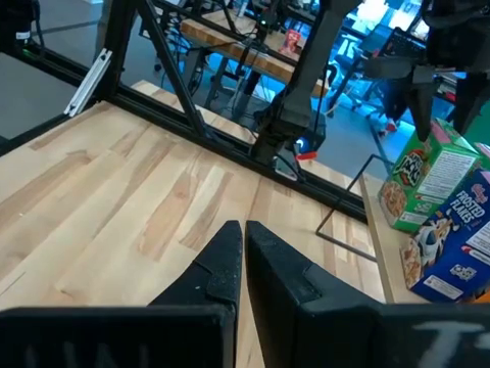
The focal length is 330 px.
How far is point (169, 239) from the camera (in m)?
0.48
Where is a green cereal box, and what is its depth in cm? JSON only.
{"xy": [434, 165], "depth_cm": 37.3}
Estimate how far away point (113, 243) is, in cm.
43.4
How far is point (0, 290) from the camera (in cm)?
33.4
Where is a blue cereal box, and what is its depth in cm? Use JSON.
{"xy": [483, 228], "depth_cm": 28.2}
